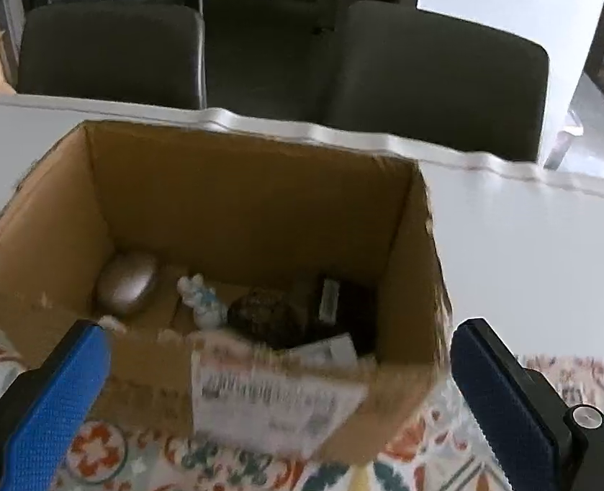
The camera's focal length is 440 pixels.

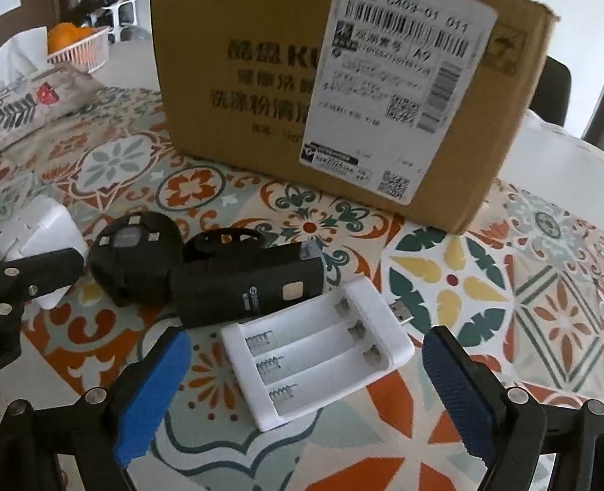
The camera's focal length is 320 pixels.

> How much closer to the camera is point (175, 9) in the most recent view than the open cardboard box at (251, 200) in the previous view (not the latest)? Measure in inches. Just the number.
6.4
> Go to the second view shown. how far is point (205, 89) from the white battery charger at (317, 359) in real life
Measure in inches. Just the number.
7.0
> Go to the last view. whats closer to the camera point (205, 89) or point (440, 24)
point (440, 24)
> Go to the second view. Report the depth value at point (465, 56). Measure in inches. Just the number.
4.5
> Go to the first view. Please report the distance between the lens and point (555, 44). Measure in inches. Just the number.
45.7
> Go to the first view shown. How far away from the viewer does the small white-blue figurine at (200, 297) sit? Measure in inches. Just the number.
13.5
